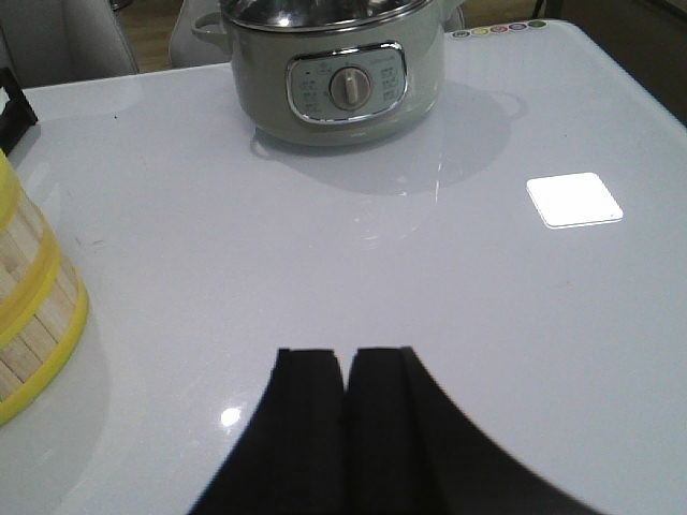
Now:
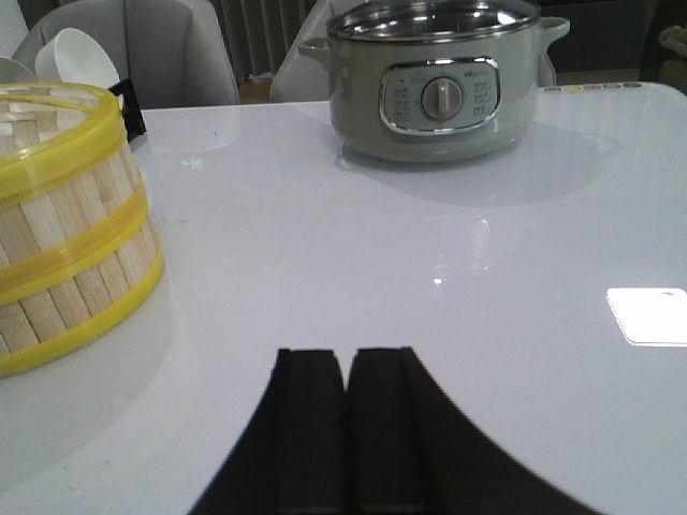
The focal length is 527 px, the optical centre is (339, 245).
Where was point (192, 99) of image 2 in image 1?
[83, 66]
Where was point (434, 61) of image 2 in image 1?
[338, 51]
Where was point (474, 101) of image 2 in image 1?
[383, 87]
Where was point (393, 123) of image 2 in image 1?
[305, 115]
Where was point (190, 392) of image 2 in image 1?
[139, 452]
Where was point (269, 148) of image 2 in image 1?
[179, 134]
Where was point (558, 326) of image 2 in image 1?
[473, 332]
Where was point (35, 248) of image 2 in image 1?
out of view
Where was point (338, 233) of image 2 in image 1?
[263, 242]
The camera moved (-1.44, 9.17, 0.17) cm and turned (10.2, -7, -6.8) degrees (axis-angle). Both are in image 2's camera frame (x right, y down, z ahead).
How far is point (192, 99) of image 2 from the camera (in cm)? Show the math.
In image 1: (83, 66)
Lens distortion: small
Without the rotation = (83, 66) rotated by (-10.2, 7, 6.8) degrees = (183, 149)
Disparity in y = 149 − 99 = 50 px
Pixels from centre = 149 − 245 = -96 px
Depth = (focal length × move down − pixels from centre × move ahead) / disparity = (527 × 9.17 − (-96) × 0.17) / 50 = (4832.59 − (-16.32)) / 50 = 4848.91 / 50 = 97.0 cm
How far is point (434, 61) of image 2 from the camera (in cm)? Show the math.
In image 1: (338, 51)
Lens distortion: small
Without the rotation = (338, 51) rotated by (-10.2, 7, 6.8) degrees = (418, 156)
Disparity in y = 156 − 61 = 95 px
Pixels from centre = 156 − 245 = -89 px
Depth = (focal length × move down − pixels from centre × move ahead) / disparity = (527 × 9.17 − (-89) × 0.17) / 95 = (4832.59 − (-15.13)) / 95 = 4847.72 / 95 = 51.0 cm
